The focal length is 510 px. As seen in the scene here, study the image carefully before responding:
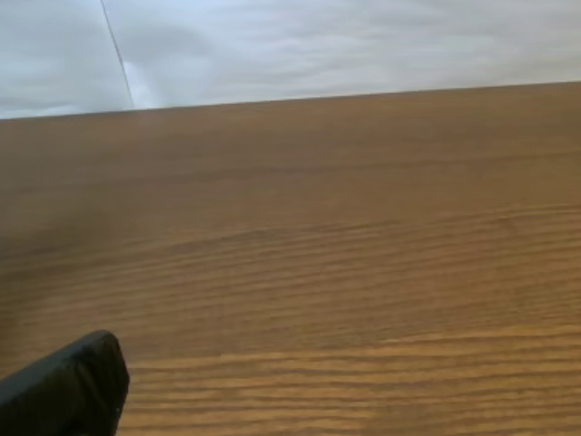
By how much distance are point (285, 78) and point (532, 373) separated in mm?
450

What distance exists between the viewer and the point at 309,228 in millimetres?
408

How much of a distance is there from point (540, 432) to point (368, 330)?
112mm

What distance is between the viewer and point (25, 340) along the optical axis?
35.1 centimetres

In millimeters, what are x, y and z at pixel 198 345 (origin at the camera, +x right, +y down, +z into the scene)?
(-55, 78, 325)

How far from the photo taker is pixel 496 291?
324 millimetres

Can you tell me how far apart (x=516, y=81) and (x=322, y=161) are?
291 mm

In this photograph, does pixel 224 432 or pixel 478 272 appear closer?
pixel 224 432

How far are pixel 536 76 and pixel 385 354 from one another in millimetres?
460

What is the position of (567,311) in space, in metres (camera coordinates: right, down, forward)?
(0.176, 0.060, 0.299)

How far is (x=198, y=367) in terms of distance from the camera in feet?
1.021

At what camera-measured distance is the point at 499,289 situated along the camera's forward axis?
32.4cm

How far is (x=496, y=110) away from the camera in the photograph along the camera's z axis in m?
0.541

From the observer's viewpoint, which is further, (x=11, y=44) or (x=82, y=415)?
(x=11, y=44)

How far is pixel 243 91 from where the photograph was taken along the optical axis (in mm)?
625

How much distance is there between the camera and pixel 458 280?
1.106 ft

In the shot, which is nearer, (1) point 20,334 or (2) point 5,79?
(1) point 20,334
